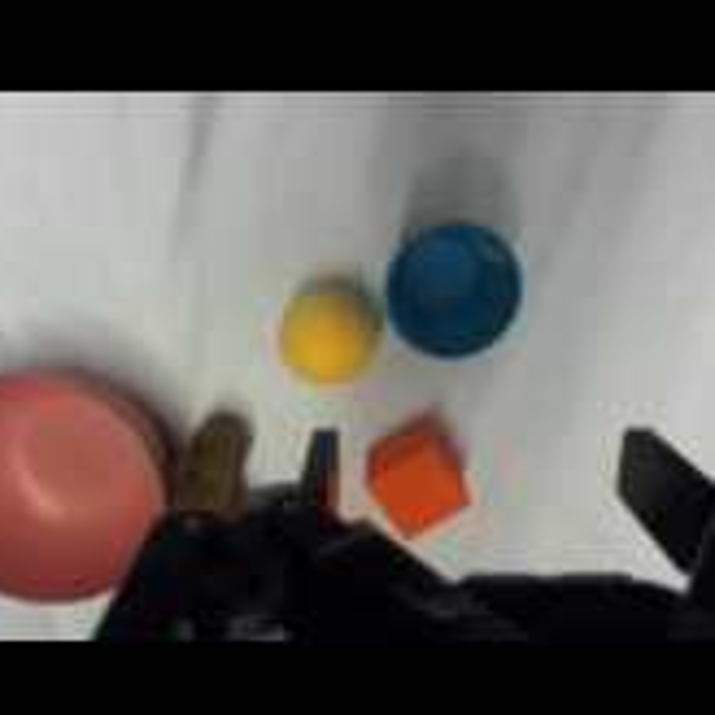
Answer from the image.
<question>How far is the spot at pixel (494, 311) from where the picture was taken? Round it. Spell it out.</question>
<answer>Thirty-three centimetres.</answer>
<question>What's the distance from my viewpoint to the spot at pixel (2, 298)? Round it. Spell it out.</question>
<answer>Forty centimetres.</answer>
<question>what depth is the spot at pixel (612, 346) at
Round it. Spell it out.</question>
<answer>Thirty-nine centimetres.</answer>
